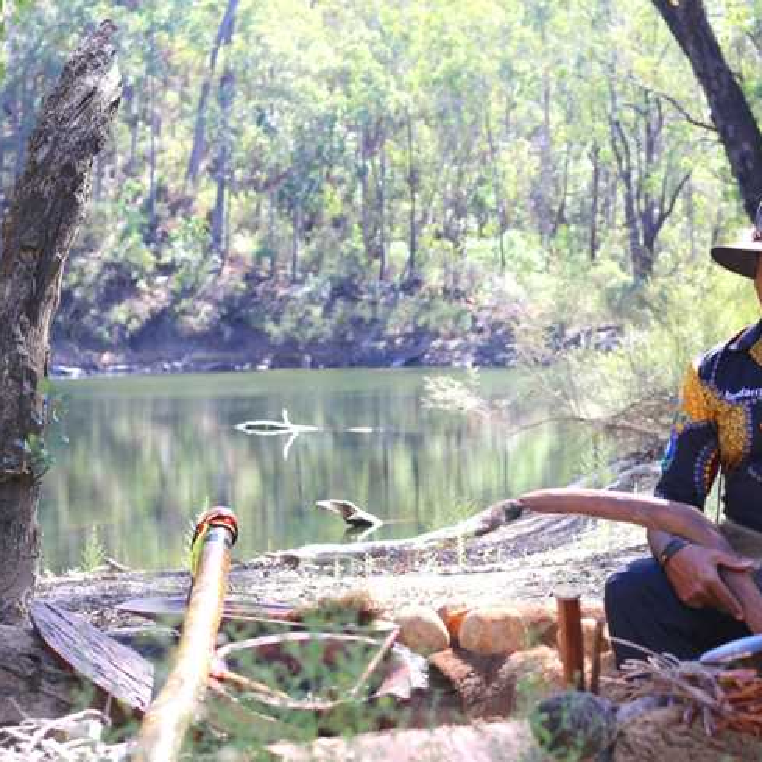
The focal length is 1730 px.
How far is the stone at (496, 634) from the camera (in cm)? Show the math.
Opposite edges: (456, 635), (527, 635)
Actual size ≈ 19.8 cm
Size in the image = 527 − 456 = 71 px
Distance from the camera = focal length × actual size ÷ size in the image = 1730 × 19.8 ÷ 71 = 482.5 cm
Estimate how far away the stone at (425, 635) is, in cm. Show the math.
Opposite edges: (397, 635), (450, 635)
Actual size ≈ 15.0 cm
Size in the image = 450 − 397 = 53 px
Distance from the camera = focal length × actual size ÷ size in the image = 1730 × 15.0 ÷ 53 = 489.6 cm
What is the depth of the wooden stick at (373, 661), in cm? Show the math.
Opposite edges: (398, 628), (354, 698)
Actual size ≈ 21.5 cm
Size in the image = √((398 − 354)² + (698 − 628)²) = 83 px
Distance from the camera = focal length × actual size ÷ size in the image = 1730 × 21.5 ÷ 83 = 448.1 cm
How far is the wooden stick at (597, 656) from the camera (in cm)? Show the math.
Opposite edges: (600, 620), (594, 693)
Actual size ≈ 15.2 cm
Size in the image = √((600 − 594)² + (693 − 620)²) = 73 px
Distance from the camera = focal length × actual size ÷ size in the image = 1730 × 15.2 ÷ 73 = 360.2 cm
